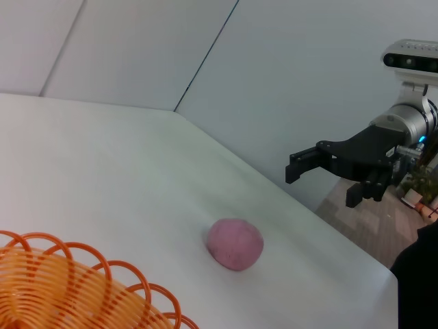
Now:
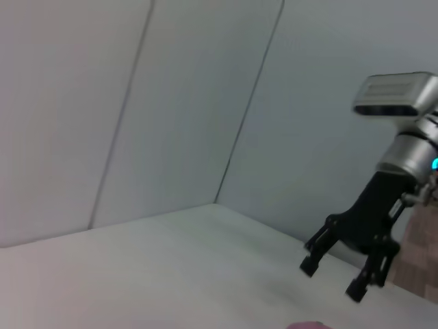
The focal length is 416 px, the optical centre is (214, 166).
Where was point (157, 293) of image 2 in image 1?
[99, 169]
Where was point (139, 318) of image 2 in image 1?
[77, 184]
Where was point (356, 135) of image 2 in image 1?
[326, 75]
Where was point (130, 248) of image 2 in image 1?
[79, 125]
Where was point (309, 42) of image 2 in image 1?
out of view
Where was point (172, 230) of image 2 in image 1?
[126, 123]
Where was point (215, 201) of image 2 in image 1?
[175, 110]
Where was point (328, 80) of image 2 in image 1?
[315, 13]
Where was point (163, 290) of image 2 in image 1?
[106, 169]
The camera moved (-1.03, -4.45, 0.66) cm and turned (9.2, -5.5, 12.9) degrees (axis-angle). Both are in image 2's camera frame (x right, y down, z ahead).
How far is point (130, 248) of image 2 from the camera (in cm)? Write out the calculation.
Match in image 1: (79, 125)
Lens distortion: small
With the camera's turn undone = (79, 125) rotated by (-9.2, 5.5, -12.9) degrees = (123, 218)
Parallax in y = 218 - 248 = -30 px
Pixels from centre = 218 - 166 = 52 px
Depth = (focal length * move down - pixels from centre * move ahead) / parallax = (416 * (-4.45) - 52 * 0.66) / (-30) = (-1851.2 - 34.32) / (-30) = -1885.52 / (-30) = 62.9 cm
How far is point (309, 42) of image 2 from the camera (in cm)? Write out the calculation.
Match in image 1: out of view, so can't triangulate
Depth ~ 96.2 cm
